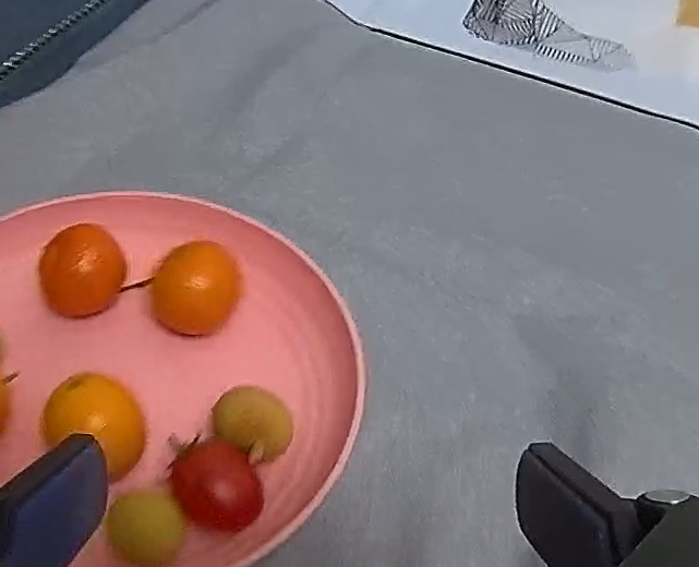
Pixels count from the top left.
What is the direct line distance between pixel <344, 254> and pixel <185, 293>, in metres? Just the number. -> 0.091
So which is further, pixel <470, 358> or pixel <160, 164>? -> pixel <160, 164>
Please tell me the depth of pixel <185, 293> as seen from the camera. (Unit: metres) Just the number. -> 0.326
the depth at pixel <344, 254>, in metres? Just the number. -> 0.389
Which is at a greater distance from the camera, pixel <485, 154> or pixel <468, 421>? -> pixel <485, 154>
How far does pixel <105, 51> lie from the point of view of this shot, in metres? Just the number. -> 0.489
